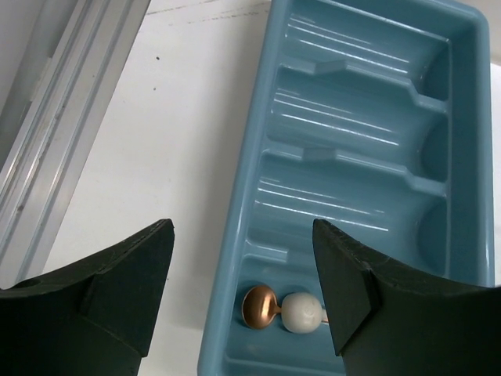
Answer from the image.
Does the end effector need a leftward or rightward shift to align with the copper spoon at (260,305)?
Right.

Need the left-right offset of the tray at (368,137) wrt the fingertips. I need it in centimeters.
Right: 17.2 cm.

How far ahead, along the approach direction, is the tray at (368,137) from the gripper fingers? I need it in centimeters.
25.3 cm.

How far does the hand have to reach forward to get level with the copper spoon at (260,305)? I need it in centimeters.
3.5 cm.

